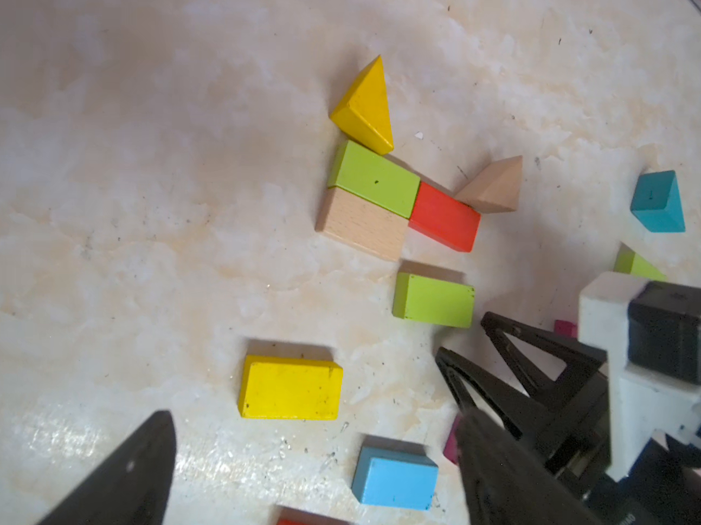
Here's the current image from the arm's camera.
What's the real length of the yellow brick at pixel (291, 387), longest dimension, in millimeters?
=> About 62 mm
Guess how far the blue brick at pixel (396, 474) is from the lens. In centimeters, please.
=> About 24.4 cm
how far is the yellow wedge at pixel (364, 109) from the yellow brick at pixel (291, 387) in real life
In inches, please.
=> About 6.4 in
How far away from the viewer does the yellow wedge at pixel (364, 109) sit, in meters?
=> About 0.225 m
